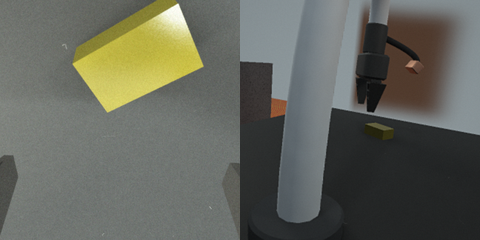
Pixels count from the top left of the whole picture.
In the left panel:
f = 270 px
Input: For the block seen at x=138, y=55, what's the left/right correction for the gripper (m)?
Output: 0.009 m right
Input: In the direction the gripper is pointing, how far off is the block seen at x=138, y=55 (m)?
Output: ~0.039 m
